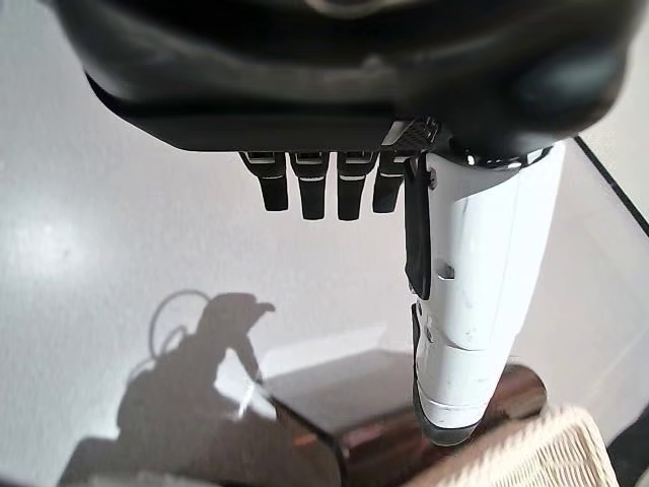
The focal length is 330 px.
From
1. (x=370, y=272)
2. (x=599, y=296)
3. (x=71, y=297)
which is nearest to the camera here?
(x=71, y=297)

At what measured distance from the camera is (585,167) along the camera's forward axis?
4.470 ft

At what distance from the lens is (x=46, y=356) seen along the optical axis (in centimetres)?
49.4

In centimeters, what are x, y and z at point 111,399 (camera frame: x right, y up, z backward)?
(-34.0, -24.8, -50.5)

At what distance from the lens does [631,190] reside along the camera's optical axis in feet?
4.509

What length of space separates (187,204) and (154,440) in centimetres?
41.1

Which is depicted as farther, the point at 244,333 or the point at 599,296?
the point at 599,296

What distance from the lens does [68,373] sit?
1.631 ft

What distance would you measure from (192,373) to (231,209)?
1.058 ft

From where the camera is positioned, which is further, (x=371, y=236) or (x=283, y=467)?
(x=371, y=236)

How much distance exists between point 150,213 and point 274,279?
10.49 inches

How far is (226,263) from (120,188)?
0.242 meters

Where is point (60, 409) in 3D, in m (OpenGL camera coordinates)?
(-0.397, -0.251, -0.479)

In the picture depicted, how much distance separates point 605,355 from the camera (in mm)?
1014

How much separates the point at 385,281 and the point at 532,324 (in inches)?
19.18

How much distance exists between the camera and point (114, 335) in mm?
537

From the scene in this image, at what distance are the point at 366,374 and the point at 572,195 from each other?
1.106 metres

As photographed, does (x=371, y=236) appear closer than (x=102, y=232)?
No

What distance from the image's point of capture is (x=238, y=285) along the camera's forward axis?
2.109 ft

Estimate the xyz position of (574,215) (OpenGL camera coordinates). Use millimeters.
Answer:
(889, 81, -1208)

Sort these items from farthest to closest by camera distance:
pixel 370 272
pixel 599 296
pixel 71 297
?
pixel 599 296, pixel 370 272, pixel 71 297

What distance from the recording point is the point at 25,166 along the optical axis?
0.571 metres

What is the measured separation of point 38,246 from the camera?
0.540m
